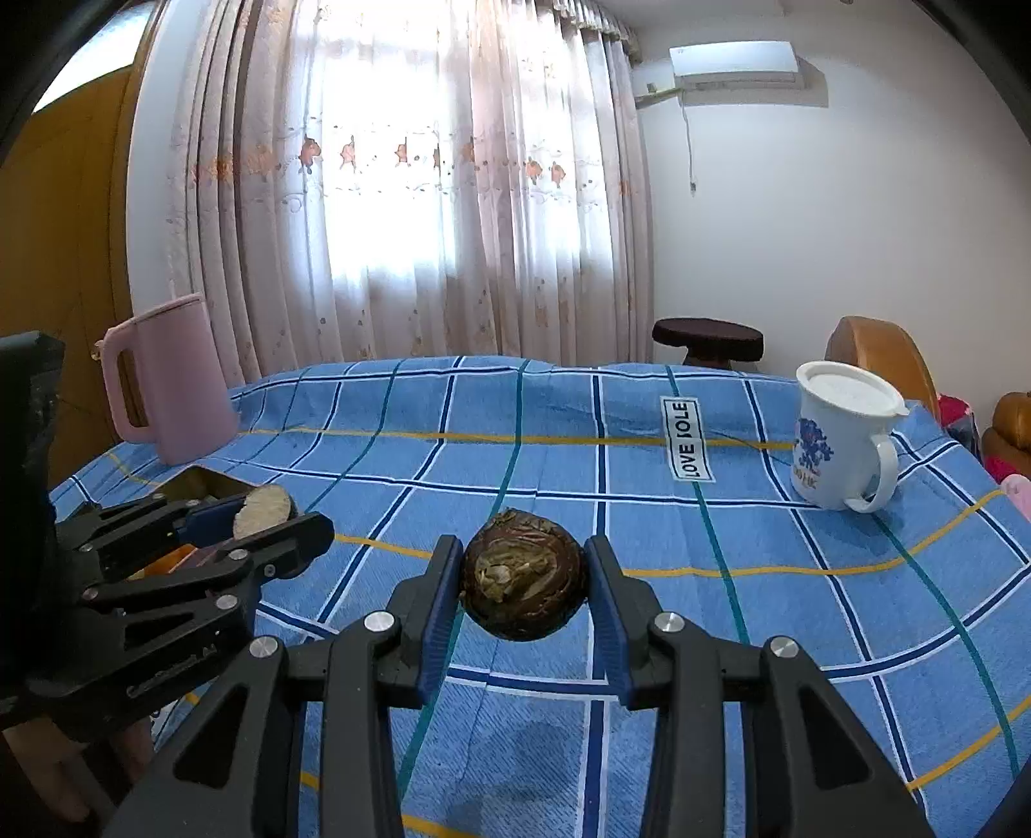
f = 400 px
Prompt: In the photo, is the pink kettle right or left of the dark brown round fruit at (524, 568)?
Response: Left.

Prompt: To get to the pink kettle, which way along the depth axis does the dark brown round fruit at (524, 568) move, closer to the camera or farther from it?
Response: Farther.

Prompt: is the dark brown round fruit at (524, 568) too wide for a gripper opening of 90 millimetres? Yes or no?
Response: No.

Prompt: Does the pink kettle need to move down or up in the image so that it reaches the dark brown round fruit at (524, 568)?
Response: Down.

